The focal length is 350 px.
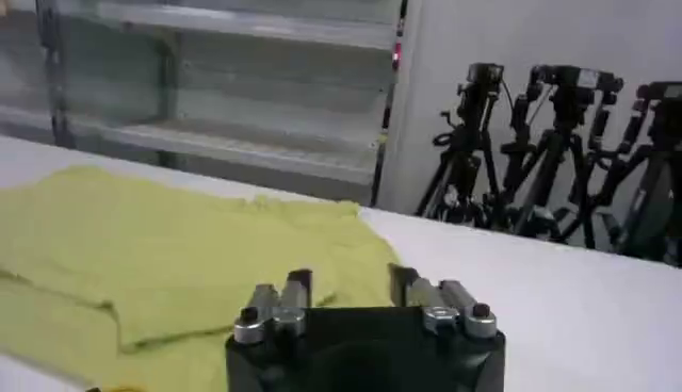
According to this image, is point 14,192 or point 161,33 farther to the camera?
point 161,33

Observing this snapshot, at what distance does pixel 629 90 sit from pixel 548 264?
1298 millimetres

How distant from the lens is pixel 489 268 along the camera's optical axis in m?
0.406

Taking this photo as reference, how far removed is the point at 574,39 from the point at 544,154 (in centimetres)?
56.4

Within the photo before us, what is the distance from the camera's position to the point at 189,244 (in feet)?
1.230

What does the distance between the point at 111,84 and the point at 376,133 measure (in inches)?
36.36

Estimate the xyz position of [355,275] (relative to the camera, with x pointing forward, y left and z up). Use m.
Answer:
(0.357, -0.010, -0.073)

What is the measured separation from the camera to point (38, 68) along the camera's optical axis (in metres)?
1.522

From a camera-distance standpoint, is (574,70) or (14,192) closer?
(14,192)

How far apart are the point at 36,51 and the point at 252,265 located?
5.983 ft

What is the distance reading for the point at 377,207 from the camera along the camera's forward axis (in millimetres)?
1510

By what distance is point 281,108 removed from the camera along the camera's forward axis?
4.492ft

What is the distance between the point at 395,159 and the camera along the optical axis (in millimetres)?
1430

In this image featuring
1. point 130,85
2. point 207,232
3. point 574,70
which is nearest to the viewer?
point 207,232

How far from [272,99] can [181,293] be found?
3.884 feet

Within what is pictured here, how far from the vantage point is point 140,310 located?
0.873 feet

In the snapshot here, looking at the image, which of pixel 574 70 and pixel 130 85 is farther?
pixel 130 85

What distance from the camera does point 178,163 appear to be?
150.1 cm

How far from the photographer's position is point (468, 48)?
1.342m

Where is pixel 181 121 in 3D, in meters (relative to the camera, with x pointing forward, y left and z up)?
(1.387, 0.646, 0.318)

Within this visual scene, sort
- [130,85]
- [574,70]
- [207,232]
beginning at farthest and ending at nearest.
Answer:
[130,85], [574,70], [207,232]

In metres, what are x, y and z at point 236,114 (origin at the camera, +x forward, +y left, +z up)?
(1.415, 0.439, 0.354)

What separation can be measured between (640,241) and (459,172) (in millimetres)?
551
